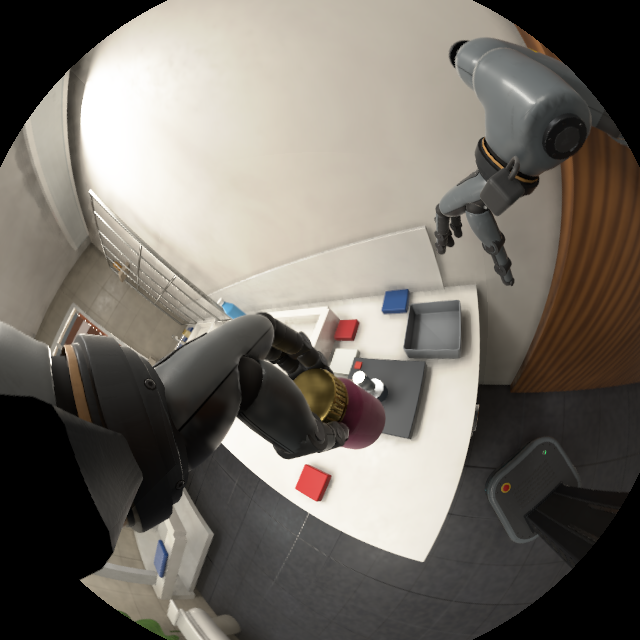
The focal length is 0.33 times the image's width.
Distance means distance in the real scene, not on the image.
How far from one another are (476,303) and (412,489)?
1.568ft

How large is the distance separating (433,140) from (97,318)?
122.99 inches

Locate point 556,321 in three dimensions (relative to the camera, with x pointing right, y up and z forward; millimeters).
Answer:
(720, -5, 361)

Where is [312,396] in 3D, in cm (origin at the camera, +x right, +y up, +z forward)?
(-0.6, -6.0, 15.9)

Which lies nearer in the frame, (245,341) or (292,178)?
(245,341)

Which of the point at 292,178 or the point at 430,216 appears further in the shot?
the point at 292,178

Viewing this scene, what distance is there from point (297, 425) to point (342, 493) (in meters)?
0.474

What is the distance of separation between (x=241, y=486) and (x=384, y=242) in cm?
226.6

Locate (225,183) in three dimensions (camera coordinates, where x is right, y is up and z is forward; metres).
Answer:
(-0.274, 0.396, 0.489)

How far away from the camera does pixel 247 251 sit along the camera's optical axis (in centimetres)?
74.9

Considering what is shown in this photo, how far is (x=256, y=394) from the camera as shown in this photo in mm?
80

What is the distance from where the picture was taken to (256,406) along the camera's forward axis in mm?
78

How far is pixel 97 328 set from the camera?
1.641m

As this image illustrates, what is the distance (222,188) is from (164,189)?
0.316 m

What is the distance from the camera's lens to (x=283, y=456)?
96 millimetres

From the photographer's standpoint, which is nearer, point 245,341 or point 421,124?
point 245,341

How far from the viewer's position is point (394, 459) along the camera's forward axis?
38.0 cm

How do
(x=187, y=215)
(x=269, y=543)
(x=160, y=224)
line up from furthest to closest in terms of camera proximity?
(x=269, y=543) → (x=160, y=224) → (x=187, y=215)

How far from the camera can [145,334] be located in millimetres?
2039

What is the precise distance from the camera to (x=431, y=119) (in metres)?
0.216

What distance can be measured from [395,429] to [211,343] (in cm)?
44.2

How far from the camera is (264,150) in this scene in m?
0.377

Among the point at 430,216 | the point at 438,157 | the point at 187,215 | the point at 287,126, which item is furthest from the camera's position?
the point at 187,215
